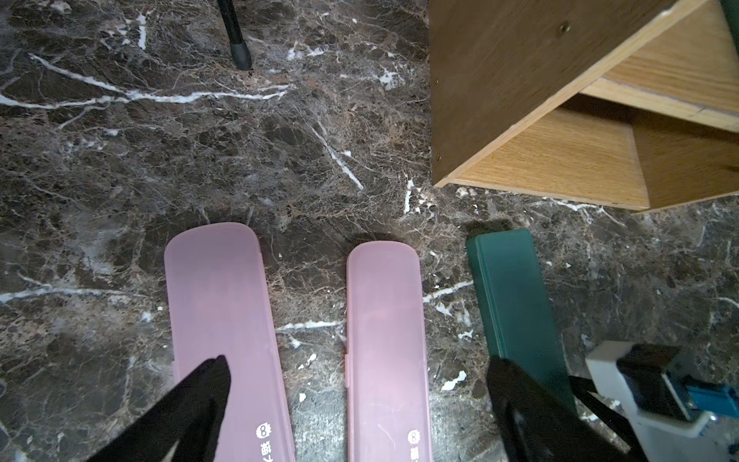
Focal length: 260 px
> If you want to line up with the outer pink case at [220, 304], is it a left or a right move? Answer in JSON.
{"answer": "left"}
